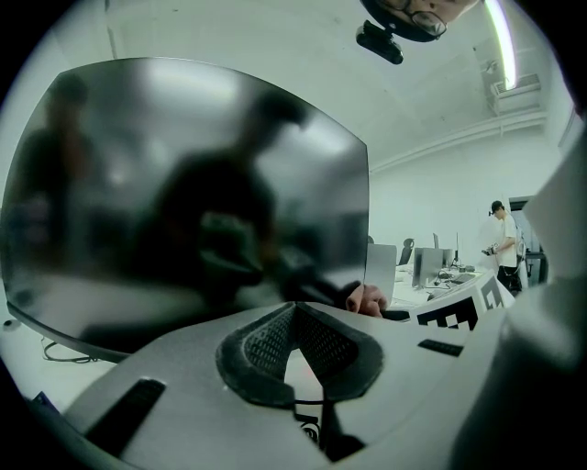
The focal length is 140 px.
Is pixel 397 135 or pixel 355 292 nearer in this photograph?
pixel 355 292

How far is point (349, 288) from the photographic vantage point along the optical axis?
0.727 ft

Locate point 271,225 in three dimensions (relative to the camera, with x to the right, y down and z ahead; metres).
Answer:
(-0.025, -0.009, 0.152)

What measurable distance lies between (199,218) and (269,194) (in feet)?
0.25

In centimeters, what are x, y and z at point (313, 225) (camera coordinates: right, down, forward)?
(2.5, -1.1, 18.0)

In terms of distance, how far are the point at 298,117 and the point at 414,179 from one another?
133.34 inches

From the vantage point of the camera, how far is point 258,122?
0.14 meters

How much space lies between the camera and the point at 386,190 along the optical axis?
2782mm

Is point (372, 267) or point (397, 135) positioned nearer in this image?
point (372, 267)

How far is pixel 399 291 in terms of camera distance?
61.0 cm

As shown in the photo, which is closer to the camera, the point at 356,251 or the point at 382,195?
the point at 356,251

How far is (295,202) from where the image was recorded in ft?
0.54

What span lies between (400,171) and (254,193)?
363.7 centimetres

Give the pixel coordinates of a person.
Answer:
[507,240]

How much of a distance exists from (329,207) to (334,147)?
10.3 cm

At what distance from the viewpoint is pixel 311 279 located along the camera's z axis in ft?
0.59

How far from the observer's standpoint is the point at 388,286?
420 mm

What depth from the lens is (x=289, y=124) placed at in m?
0.16
